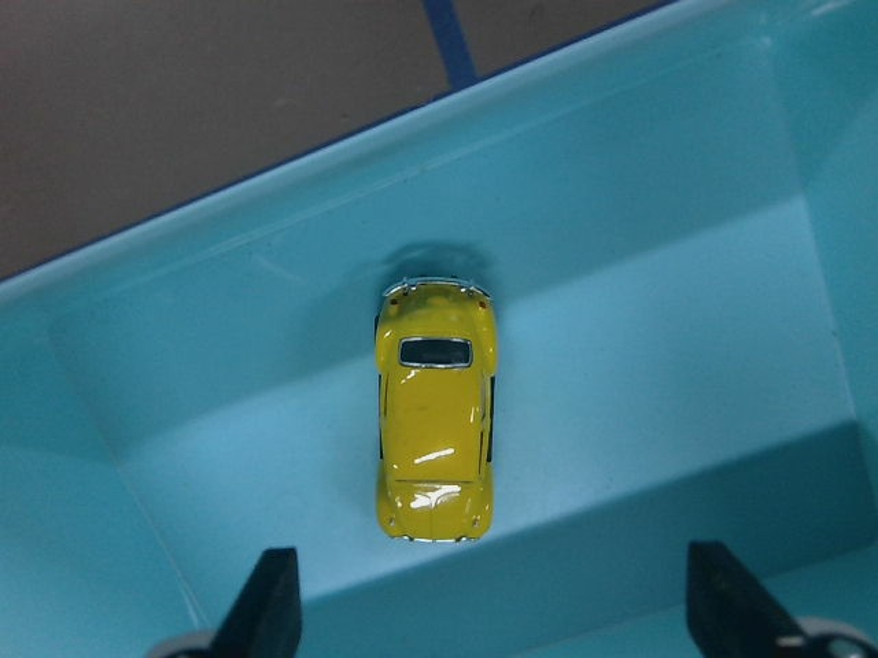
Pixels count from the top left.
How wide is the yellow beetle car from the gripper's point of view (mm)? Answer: About 41mm.
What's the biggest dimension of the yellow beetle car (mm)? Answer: About 100mm.
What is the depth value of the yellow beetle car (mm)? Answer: About 221mm.
